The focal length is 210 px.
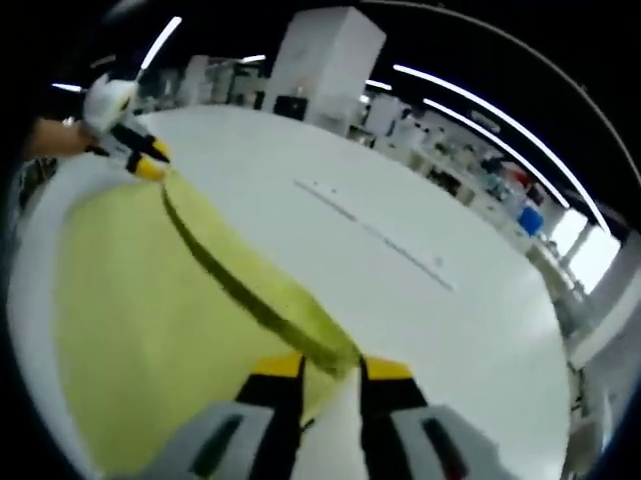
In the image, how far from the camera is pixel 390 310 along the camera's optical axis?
0.630ft

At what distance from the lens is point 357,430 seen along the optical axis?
103 millimetres

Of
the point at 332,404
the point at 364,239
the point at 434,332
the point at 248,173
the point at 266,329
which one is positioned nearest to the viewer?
the point at 332,404

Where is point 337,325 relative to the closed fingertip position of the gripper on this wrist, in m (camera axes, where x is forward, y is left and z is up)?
(0.019, 0.005, 0.008)

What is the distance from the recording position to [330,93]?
7.019 feet

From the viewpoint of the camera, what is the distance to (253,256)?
0.596 ft

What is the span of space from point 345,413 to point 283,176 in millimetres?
355

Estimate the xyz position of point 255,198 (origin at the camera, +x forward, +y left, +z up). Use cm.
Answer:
(26.7, 9.8, 8.4)

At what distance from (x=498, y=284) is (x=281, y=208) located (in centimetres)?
41.6

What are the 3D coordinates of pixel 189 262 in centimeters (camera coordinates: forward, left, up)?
(15.5, 12.0, -0.2)

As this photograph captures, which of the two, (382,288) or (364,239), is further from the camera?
(364,239)

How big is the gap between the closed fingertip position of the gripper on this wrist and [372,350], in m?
0.040

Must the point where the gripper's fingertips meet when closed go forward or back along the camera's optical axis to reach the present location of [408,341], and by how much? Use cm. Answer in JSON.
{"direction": "forward", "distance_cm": 4.2}

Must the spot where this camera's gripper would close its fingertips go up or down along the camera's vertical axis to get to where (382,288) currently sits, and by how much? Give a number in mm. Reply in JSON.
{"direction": "up", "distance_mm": 26}

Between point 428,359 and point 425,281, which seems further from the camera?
point 425,281

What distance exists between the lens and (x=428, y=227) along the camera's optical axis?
372 mm

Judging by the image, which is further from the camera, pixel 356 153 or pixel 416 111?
pixel 416 111

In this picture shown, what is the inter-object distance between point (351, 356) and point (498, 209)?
87.98 inches

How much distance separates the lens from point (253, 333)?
0.129 metres

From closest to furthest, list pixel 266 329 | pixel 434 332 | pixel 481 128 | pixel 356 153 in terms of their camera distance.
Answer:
pixel 266 329 < pixel 434 332 < pixel 356 153 < pixel 481 128

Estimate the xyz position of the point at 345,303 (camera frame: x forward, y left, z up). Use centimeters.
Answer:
(18.3, -1.5, -3.9)

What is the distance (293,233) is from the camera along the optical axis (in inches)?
9.22

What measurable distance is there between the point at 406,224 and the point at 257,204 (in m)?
0.243

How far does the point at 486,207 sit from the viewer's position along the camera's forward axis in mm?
1597

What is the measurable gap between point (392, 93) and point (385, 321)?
7129 millimetres

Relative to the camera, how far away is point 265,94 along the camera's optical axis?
2317 mm
